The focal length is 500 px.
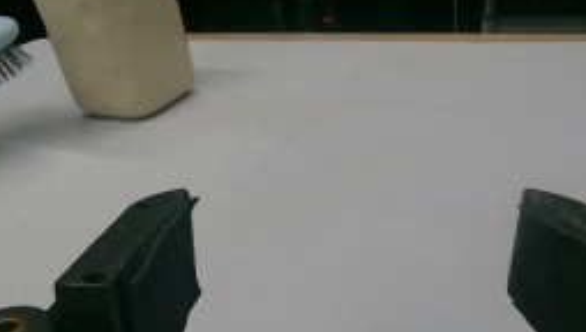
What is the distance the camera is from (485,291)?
0.187 meters

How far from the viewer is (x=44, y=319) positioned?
0.218 feet

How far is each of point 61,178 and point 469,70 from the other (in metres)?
0.307

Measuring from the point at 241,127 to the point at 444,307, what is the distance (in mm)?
213

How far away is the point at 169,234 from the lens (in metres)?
0.085

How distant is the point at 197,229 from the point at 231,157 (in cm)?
7.6

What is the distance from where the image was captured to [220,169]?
0.305 metres

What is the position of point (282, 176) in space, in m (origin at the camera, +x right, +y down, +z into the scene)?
(-0.006, 0.006, 0.287)

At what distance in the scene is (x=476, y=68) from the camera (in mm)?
397

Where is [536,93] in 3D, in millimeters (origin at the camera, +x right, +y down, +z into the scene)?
(166, -49, 340)

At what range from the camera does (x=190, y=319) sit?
0.196 meters

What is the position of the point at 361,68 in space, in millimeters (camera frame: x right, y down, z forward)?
(59, -83, 435)

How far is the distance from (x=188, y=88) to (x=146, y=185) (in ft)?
0.473

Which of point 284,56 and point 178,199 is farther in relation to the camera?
point 284,56

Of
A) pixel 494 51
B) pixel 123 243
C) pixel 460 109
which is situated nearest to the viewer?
pixel 123 243

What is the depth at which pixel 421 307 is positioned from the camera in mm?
184

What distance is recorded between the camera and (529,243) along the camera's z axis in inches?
3.57

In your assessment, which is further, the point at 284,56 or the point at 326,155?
the point at 284,56

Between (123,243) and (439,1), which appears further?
(439,1)

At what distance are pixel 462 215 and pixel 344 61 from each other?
25.8 centimetres

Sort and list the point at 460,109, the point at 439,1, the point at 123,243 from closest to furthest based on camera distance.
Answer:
the point at 123,243 < the point at 460,109 < the point at 439,1

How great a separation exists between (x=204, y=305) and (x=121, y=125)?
0.752 ft

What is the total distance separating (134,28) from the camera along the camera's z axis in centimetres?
36.8
